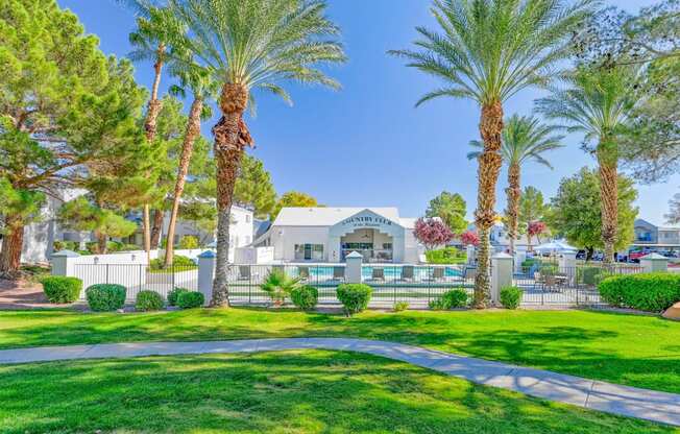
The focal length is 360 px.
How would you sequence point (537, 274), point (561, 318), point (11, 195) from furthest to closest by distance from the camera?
point (537, 274) > point (11, 195) > point (561, 318)

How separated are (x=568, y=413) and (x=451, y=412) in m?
1.67

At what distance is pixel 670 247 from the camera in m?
58.2

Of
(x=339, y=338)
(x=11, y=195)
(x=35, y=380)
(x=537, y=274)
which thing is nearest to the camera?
(x=35, y=380)

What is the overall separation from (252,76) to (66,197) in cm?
2181

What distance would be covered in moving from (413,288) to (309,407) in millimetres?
16078

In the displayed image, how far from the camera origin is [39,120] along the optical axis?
50.6 ft

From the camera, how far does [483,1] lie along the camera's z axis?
11.7 metres

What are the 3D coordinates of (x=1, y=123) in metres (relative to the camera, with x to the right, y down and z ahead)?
(-12.99, -3.58, 13.80)

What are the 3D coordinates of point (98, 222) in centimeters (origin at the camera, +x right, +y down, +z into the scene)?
(-1106, 26, 1647)

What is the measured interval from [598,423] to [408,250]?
103ft

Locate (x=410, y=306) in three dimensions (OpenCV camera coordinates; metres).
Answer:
(2.69, 3.41, 13.73)

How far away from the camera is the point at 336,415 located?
4582mm

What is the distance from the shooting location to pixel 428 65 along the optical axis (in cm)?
1380

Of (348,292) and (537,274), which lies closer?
(348,292)

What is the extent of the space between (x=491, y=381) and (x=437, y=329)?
391 centimetres

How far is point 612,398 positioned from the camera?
550cm

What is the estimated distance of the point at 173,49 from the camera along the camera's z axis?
13562mm

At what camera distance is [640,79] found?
13031 millimetres

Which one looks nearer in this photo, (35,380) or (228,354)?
(35,380)

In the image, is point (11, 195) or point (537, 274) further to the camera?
point (537, 274)

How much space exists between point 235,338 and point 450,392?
5.50 m

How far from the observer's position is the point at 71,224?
1656 centimetres
